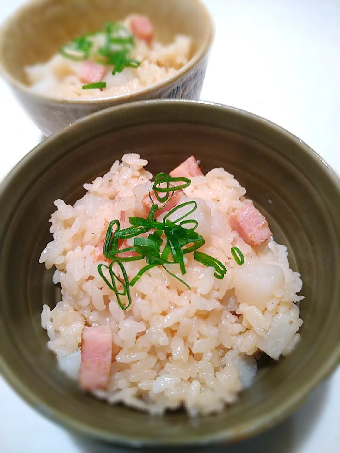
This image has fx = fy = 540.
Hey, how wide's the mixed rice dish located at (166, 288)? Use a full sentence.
A gripper closing on the mixed rice dish located at (166, 288) needs an opening of about 0.098 meters.
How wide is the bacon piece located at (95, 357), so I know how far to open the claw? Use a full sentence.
A gripper closing on the bacon piece located at (95, 357) needs an opening of about 0.011 meters.
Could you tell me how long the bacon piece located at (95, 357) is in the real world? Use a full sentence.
In the real world, the longest dimension of the bacon piece located at (95, 357) is about 0.023 meters.
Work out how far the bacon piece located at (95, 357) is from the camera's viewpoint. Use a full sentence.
The bacon piece located at (95, 357) has a depth from the camera of 0.188 meters.
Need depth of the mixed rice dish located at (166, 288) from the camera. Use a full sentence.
From the look of it, the mixed rice dish located at (166, 288) is 0.201 meters from the camera.
